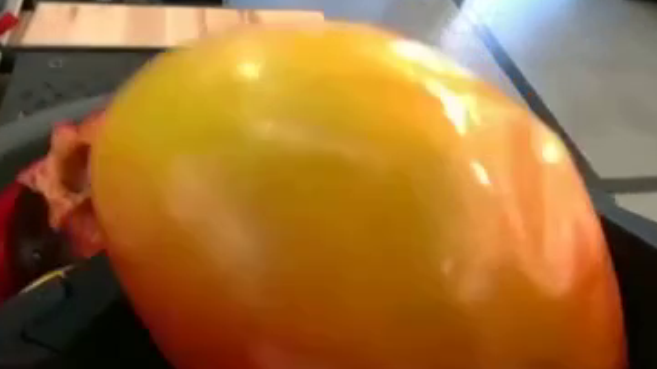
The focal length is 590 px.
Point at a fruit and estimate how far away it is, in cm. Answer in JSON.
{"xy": [359, 251], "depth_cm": 6.5}
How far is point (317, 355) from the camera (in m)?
0.07
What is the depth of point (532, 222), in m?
0.07
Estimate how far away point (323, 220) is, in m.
0.07
